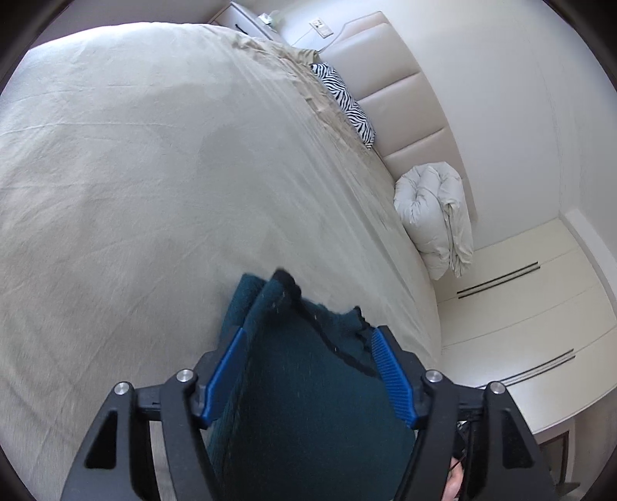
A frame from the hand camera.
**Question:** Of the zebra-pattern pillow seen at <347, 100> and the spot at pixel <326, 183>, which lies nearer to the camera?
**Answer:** the spot at pixel <326, 183>

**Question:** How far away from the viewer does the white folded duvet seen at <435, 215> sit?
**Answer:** 1152 millimeters

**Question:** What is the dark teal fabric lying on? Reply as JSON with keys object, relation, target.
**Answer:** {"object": "dark teal fabric", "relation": "on", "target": "bed"}

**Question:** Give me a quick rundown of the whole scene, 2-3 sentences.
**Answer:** Bedroom view through a wide lens, with a large bed under a wrinkled light sheet and a padded headboard at the far end. A dark teal piece of fabric is at the front between two black gripper fingers with blue pads. A black-and-white striped pillow and a bundled white duvet are near the headboard, with pale drawers off to the right.

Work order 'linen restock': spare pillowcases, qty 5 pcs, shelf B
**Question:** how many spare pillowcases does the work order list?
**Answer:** 5 pcs

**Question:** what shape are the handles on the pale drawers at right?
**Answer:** long, thin bars

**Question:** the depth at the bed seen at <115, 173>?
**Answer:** 112 millimeters

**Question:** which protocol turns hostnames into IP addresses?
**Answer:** DNS

